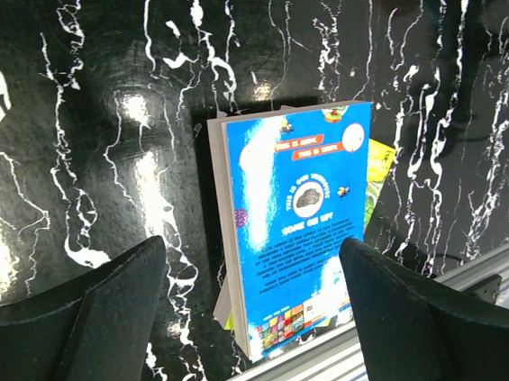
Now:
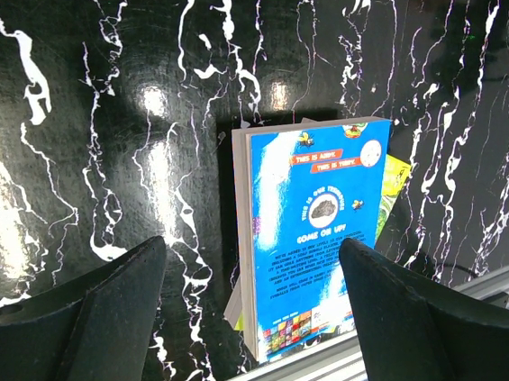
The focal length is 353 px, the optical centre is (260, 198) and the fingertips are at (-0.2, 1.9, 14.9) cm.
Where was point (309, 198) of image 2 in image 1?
[292, 187]
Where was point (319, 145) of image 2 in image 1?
[299, 131]
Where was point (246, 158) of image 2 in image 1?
[223, 147]
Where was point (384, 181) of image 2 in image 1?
[369, 167]
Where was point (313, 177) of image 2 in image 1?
[295, 165]
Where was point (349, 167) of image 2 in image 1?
[332, 152]
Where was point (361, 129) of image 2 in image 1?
[342, 112]
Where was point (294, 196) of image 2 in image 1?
[276, 186]
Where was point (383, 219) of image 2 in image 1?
[371, 206]
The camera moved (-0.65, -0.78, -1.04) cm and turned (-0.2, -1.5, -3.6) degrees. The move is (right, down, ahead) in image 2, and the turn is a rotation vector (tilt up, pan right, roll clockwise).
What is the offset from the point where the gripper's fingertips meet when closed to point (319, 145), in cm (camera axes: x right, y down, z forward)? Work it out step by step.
In image 1: (299, 131)
Lens distortion: small
Corrected for the turn = (299, 131) rotated by (0.2, 1.5, 3.6) degrees = (313, 132)
Disparity in y = 132 − 145 = -13 px
Pixels from centre = 132 − 198 = -66 px
Depth = (focal length × move down − pixels from centre × move ahead) / disparity = (353 × (-0.78) − (-66) × (-1.04)) / (-13) = (-275.34 − 68.64) / (-13) = -343.98 / (-13) = 26.5 cm
Right of the camera = (x − centre x) × depth / focal length = (319 − 260) × 26.5 / 353 = 4.4 cm
Down from the camera = (y − centre y) × depth / focal length = (145 − 198) × 26.5 / 353 = -4.0 cm
From the fingertips = (right, down, depth) − fingertips = (4.4, -4.0, 26.5) − (-0.2, 1.9, 14.9) = (4.6, -5.9, 11.6) cm
If I closed now, would that point be between the fingertips? no
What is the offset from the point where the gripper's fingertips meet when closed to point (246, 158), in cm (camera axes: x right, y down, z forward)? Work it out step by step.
In image 1: (223, 147)
Lens distortion: small
Corrected for the turn = (223, 147) rotated by (0.2, 1.5, 3.6) degrees = (236, 144)
Disparity in y = 144 − 158 = -14 px
Pixels from centre = 144 − 198 = -54 px
Depth = (focal length × move down − pixels from centre × move ahead) / disparity = (353 × (-0.78) − (-54) × (-1.04)) / (-14) = (-275.34 − 56.16) / (-14) = -331.5 / (-14) = 23.7 cm
Right of the camera = (x − centre x) × depth / focal length = (246 − 260) × 23.7 / 353 = -0.9 cm
Down from the camera = (y − centre y) × depth / focal length = (158 − 198) × 23.7 / 353 = -2.7 cm
From the fingertips = (right, down, depth) − fingertips = (-0.9, -2.7, 23.7) − (-0.2, 1.9, 14.9) = (-0.7, -4.6, 8.8) cm
If I closed now, would that point be between the fingertips? no
